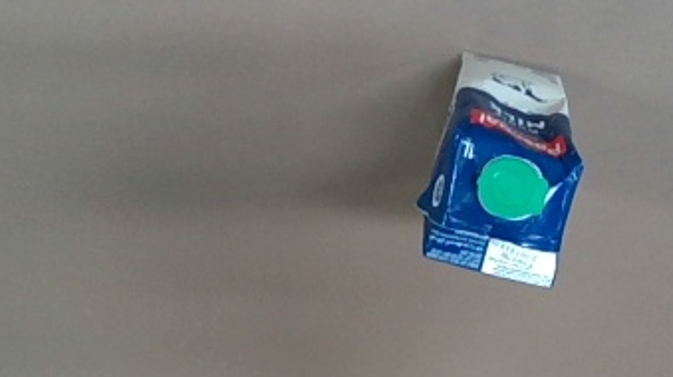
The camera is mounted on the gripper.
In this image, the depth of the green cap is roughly 38.8cm.
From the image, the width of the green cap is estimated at 3.5cm.
